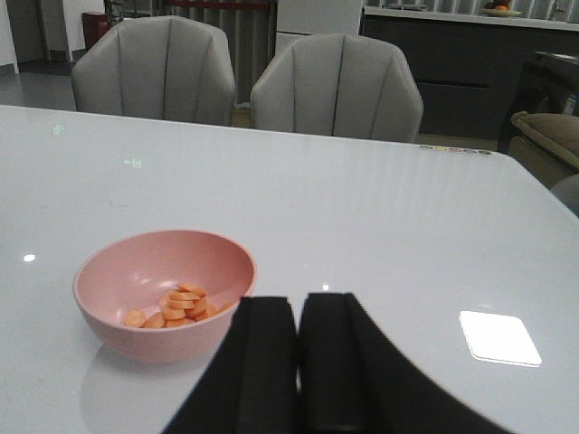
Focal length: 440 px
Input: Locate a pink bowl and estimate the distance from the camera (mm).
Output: (163, 295), 396 millimeters
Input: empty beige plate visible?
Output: No.
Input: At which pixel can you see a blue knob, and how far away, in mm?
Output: No blue knob in this image.
